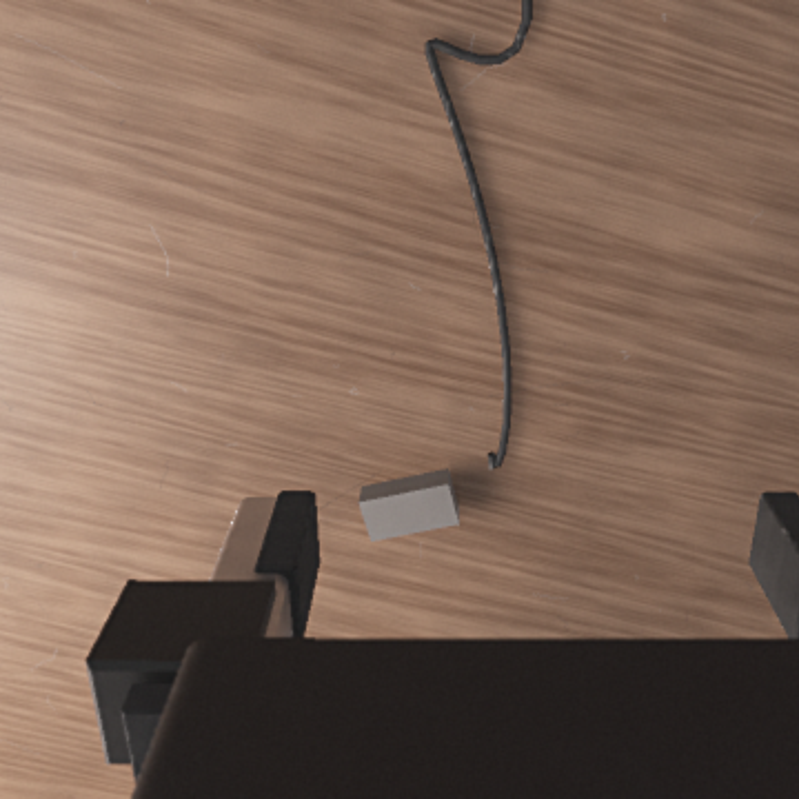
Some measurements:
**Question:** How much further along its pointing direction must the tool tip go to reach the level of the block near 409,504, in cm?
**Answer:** About 20.0 cm, forward only.

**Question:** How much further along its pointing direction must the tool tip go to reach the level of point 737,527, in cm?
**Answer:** About 21.3 cm, forward only.

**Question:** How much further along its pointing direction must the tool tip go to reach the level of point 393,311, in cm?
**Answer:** About 21.5 cm, forward only.

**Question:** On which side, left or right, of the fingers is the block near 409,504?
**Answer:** For the block near 409,504, it's left.

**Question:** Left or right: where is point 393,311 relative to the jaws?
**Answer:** From what I can see, left.

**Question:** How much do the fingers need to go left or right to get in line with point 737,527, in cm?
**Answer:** That's 12.2 cm right.

